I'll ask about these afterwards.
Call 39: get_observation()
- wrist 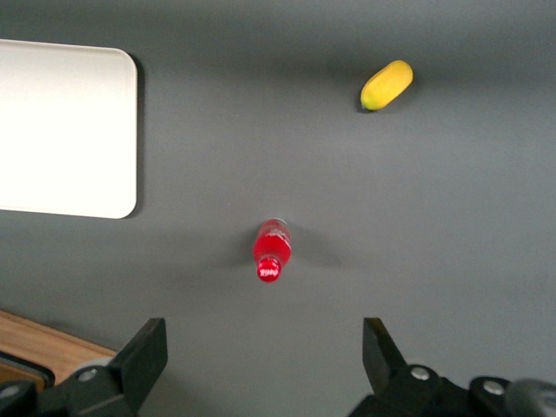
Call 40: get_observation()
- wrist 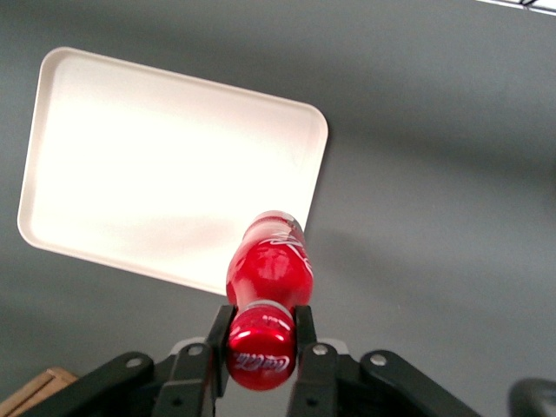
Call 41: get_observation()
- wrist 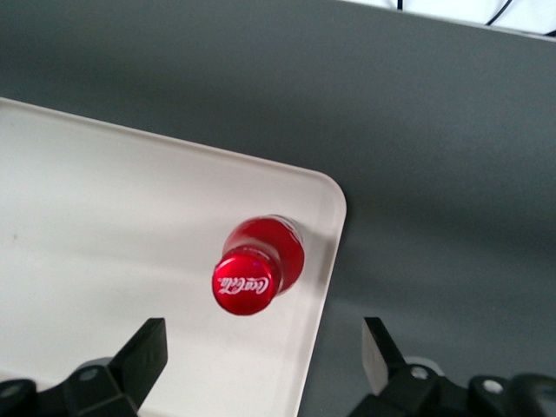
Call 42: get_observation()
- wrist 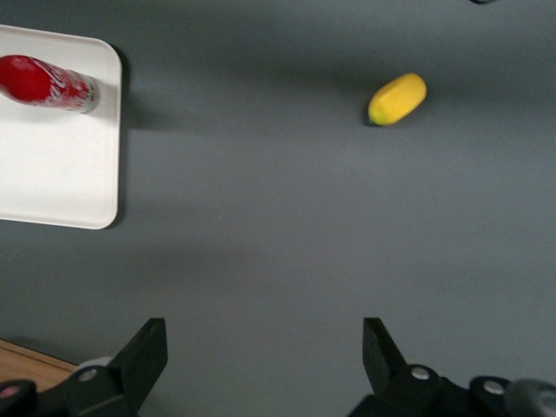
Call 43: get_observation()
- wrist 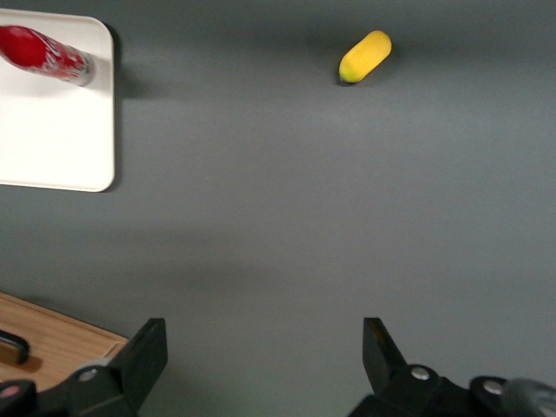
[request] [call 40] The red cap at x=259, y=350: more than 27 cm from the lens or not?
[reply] No
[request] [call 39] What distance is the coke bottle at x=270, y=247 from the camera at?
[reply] Roughly 42.5 cm
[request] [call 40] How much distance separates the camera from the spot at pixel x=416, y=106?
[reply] Roughly 42.5 cm
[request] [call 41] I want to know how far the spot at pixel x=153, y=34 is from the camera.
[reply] Roughly 32.2 cm
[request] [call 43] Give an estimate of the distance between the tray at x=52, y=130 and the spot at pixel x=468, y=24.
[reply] Roughly 67.8 cm
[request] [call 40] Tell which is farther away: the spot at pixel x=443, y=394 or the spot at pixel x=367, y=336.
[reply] The spot at pixel x=367, y=336
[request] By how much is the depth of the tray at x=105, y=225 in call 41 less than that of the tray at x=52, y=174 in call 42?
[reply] 16.5 cm
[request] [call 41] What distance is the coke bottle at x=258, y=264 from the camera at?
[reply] Roughly 13.8 cm
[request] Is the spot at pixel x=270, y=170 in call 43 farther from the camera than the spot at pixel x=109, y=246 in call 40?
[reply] Yes
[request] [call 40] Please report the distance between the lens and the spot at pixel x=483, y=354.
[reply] Roughly 45.9 cm
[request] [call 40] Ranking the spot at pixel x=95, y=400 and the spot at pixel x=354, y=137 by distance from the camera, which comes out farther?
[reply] The spot at pixel x=354, y=137
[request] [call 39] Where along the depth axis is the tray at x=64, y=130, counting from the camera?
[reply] Roughly 53.8 cm
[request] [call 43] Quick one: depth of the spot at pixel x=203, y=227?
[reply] Roughly 57.0 cm
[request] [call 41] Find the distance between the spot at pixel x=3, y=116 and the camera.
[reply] Roughly 32.5 cm
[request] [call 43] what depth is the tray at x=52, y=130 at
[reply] Roughly 53.9 cm
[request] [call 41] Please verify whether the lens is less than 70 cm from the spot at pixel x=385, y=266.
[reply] Yes
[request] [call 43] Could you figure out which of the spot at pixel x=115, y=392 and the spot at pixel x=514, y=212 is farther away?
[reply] The spot at pixel x=514, y=212
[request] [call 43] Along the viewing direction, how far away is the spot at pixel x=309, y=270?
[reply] Roughly 58.4 cm
